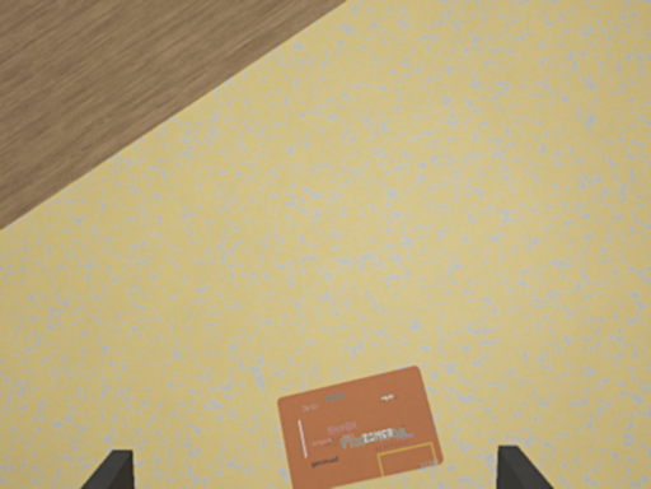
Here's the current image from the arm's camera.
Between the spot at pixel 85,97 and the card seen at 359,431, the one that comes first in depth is the card seen at 359,431.
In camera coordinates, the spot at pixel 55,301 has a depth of 37.2 centimetres.
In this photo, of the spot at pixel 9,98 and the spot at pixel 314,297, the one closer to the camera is the spot at pixel 314,297.
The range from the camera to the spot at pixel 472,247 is 33.1 centimetres.
